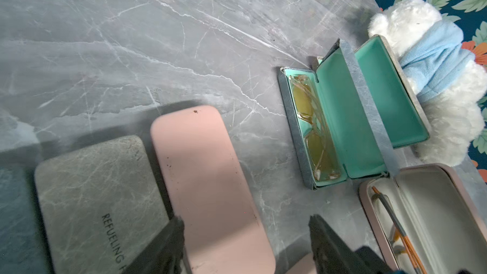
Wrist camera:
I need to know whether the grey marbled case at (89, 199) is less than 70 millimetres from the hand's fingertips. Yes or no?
no
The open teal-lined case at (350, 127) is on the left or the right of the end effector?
With the gripper as reference, the open teal-lined case at (350, 127) sits to the right.
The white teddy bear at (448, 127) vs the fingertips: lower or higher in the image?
In the image, the white teddy bear at (448, 127) appears higher than the fingertips.
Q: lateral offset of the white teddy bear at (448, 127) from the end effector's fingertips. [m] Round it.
To line the gripper up with the white teddy bear at (448, 127), it needs to move 0.35 metres right.
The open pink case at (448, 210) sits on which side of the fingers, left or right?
The lateral correction needed for the open pink case at (448, 210) is to the right.
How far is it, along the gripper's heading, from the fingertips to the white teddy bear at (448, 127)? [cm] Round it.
The along-axis distance from the fingertips to the white teddy bear at (448, 127) works out to 22 centimetres.
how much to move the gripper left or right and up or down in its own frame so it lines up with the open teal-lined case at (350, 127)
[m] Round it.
In the tool frame, pointing the fingers straight at the open teal-lined case at (350, 127) calls for a shift of 0.13 metres right and 0.03 metres down.
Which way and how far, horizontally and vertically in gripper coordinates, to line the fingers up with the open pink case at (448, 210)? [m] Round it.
To center the open pink case at (448, 210) on the tool axis, the gripper moves 0.25 metres right and 0.11 metres down.
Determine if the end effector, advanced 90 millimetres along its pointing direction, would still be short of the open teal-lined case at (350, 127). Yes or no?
yes
